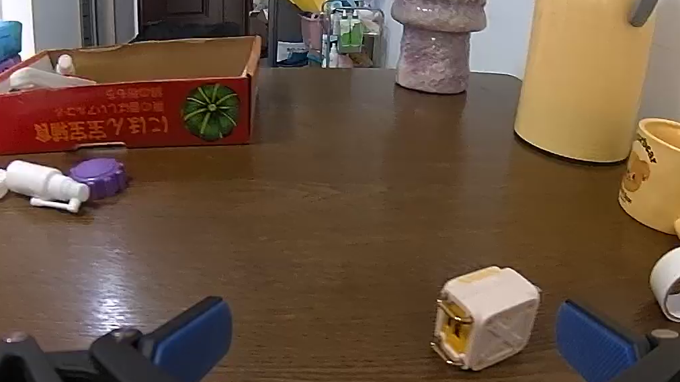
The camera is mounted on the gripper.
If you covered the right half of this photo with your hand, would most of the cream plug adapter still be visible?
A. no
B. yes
A.
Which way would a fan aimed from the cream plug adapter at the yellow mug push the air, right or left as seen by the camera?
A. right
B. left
A.
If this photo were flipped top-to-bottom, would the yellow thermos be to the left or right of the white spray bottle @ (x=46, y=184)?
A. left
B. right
B.
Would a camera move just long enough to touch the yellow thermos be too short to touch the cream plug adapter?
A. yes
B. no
B.
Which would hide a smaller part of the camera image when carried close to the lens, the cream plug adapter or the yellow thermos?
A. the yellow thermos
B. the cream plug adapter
B.
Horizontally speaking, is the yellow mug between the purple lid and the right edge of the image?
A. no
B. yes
B.
